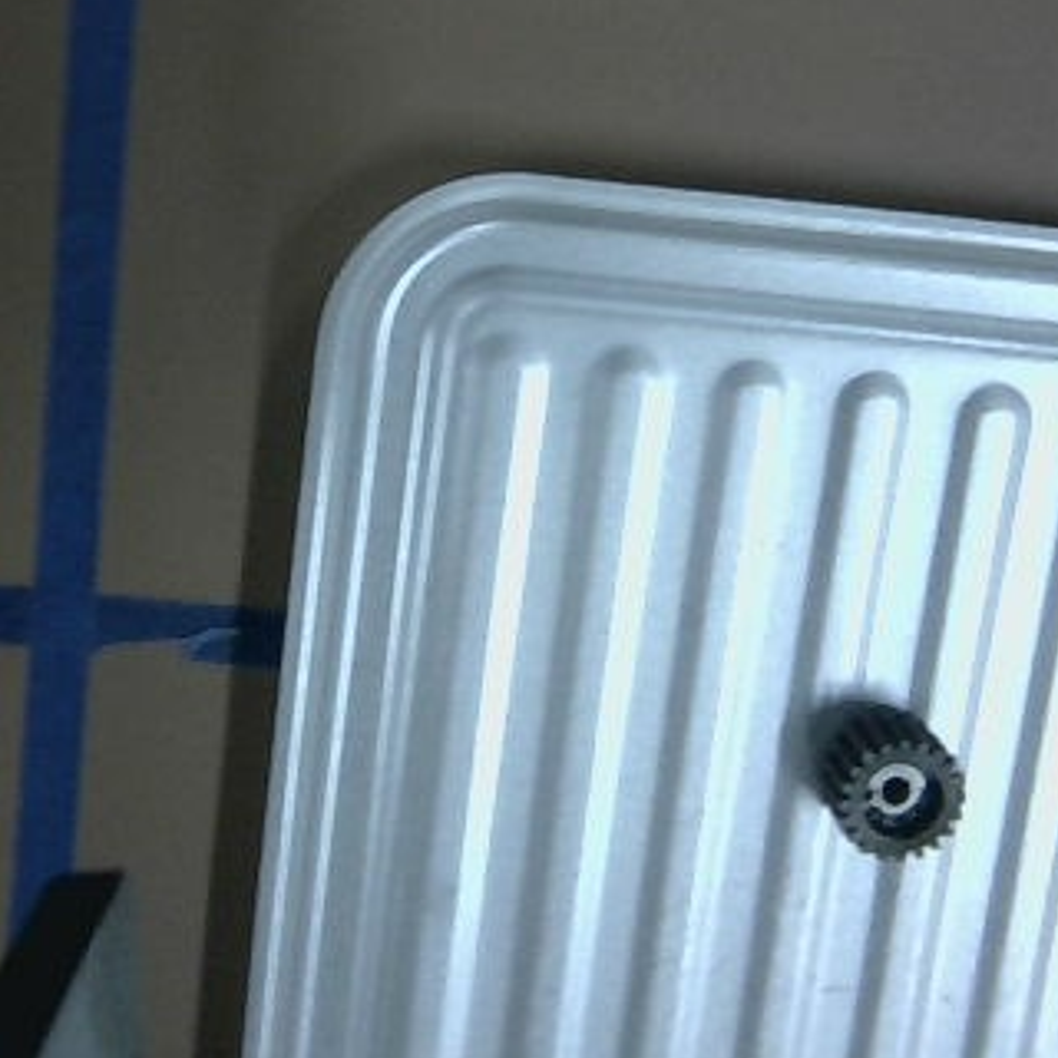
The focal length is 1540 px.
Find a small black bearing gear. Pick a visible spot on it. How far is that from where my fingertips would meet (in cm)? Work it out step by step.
Where the fingertips would meet: pixel (592, 897), depth ≈ 16.0 cm
Small black bearing gear: pixel (887, 775), depth ≈ 24.9 cm
Forward = object depth - fingertip depth = 24.9 - 16.0 = 8.9 cm
Right of the fingertips ≈ 5.4 cm
Down from the fingertips ≈ 1.2 cm
Straight-line distance = sqrt(forward^2 + right^2 + down^2) = sqrt(8.9^2 + 5.4^2 + 1.2^2) = 10.5 cm
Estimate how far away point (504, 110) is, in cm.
24.0
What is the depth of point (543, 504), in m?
0.249
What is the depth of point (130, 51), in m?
0.236
